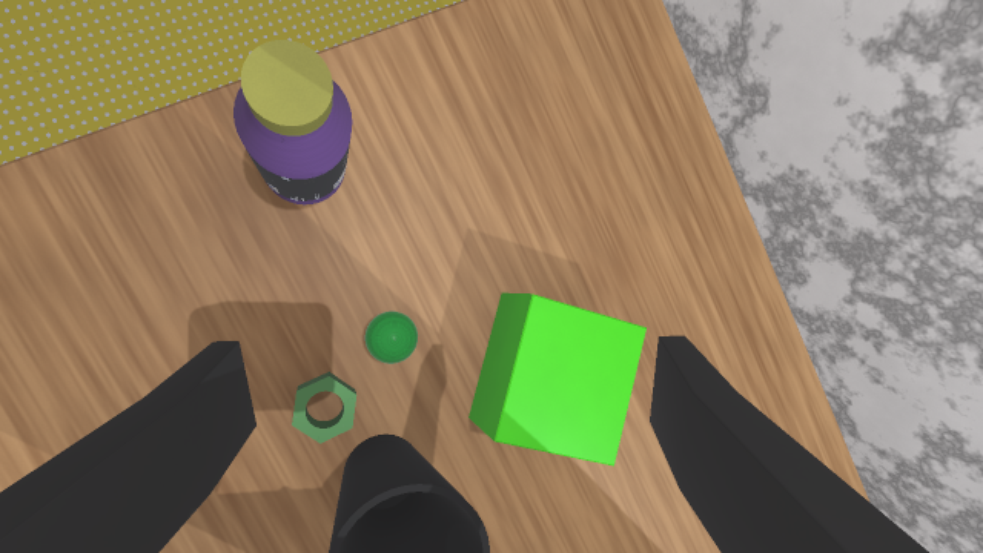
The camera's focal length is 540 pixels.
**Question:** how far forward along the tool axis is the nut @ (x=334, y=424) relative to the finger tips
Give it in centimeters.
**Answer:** 15.5

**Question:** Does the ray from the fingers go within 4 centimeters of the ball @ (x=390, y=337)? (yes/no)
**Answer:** No.

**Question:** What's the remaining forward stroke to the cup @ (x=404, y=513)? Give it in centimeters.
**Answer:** 14.3

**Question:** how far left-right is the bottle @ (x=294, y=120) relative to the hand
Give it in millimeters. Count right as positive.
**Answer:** -61

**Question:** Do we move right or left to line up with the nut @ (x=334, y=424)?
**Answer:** left

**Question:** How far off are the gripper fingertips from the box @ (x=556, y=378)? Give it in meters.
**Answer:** 0.194

